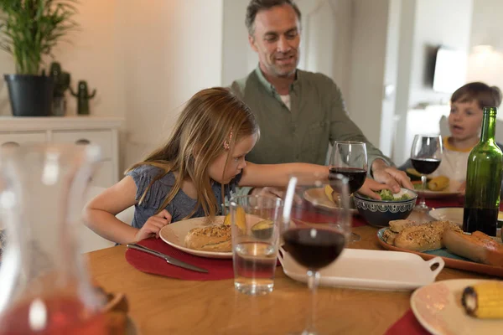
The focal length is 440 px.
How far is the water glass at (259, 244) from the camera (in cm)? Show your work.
Opposite edges: (255, 195), (255, 294)
Real size ~ 17.0 cm
Apparent size = 294 - 195 = 99 px
Distance from the camera = focal length * real size / apparent size = 440 * 17.0 / 99 = 75.6 cm
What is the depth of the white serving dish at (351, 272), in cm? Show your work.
Opposite edges: (279, 261), (440, 272)
Real size ~ 30.6 cm
Apparent size = sqrt((440 - 279)**2 + (272 - 261)**2) = 161 px
Distance from the camera = focal length * real size / apparent size = 440 * 30.6 / 161 = 83.6 cm
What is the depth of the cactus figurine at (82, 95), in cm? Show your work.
Opposite edges: (82, 80), (82, 115)
Real size ~ 25.2 cm
Apparent size = 115 - 80 = 35 px
Distance from the camera = focal length * real size / apparent size = 440 * 25.2 / 35 = 316.8 cm
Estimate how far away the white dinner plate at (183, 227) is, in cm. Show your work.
Opposite edges: (159, 231), (231, 257)
Real size ~ 17.8 cm
Apparent size = sqrt((231 - 159)**2 + (257 - 231)**2) = 77 px
Distance from the camera = focal length * real size / apparent size = 440 * 17.8 / 77 = 101.7 cm
